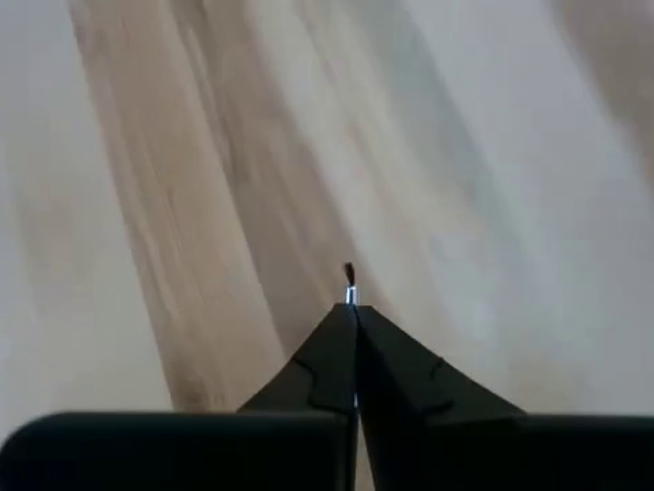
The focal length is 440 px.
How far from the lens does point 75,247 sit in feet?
0.537

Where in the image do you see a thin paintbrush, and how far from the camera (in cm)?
[350, 284], 14.8 cm

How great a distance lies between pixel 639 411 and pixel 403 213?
0.090 meters

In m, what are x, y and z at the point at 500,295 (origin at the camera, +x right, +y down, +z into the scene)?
(0.055, 0.016, 0.142)

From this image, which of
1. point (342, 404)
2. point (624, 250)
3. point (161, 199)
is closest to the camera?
point (342, 404)

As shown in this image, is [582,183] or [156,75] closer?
[582,183]

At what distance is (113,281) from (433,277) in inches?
4.47

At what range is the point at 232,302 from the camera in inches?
6.00

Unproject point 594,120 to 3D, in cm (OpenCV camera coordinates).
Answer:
(8.7, -4.1, 14.7)

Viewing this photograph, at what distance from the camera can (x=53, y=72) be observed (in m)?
0.178

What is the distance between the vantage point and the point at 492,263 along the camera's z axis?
0.144 meters

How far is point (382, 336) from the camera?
0.087 metres

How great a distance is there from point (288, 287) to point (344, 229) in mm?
27

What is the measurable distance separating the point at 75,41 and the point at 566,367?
8.60 inches

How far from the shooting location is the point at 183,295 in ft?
0.509

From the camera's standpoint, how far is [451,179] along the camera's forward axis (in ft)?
0.492

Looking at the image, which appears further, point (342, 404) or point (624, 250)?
point (624, 250)

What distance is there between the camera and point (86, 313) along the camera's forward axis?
0.159 metres
